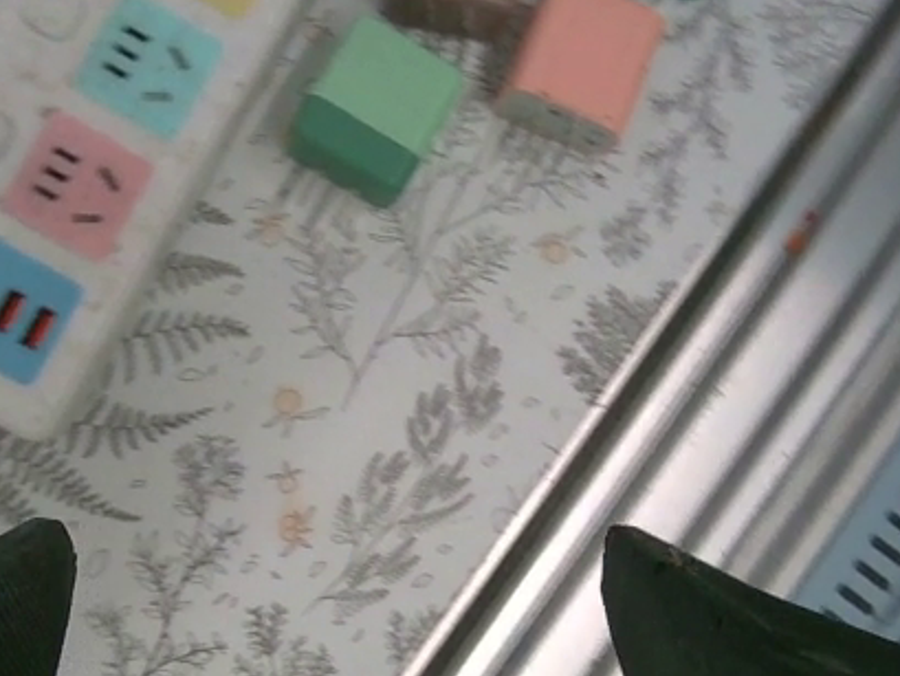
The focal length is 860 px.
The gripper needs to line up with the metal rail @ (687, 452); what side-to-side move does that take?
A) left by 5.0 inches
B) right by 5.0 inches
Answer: B
